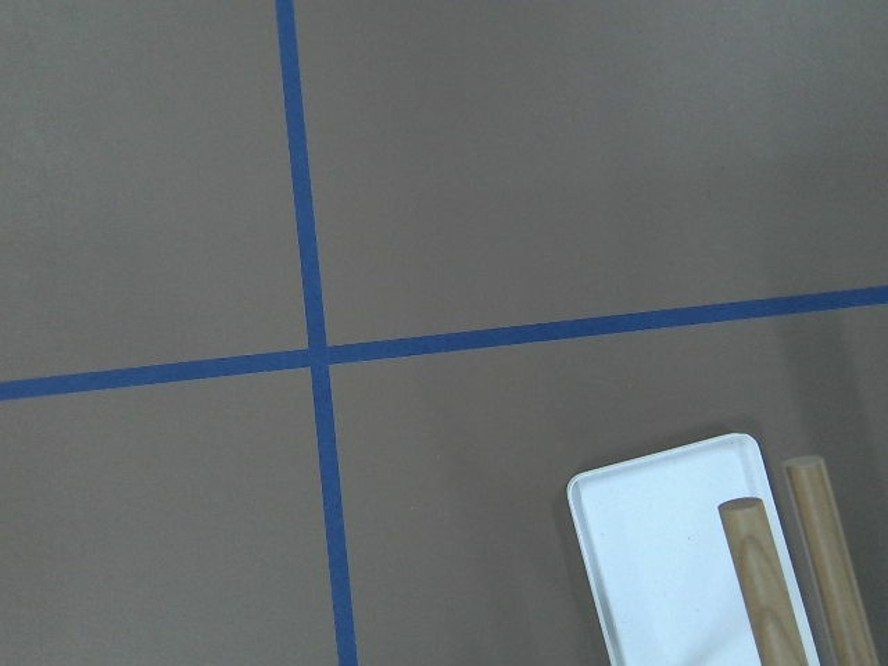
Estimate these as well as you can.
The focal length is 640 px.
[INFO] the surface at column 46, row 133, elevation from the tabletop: 0.0 cm.
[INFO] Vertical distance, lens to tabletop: 35.2 cm.
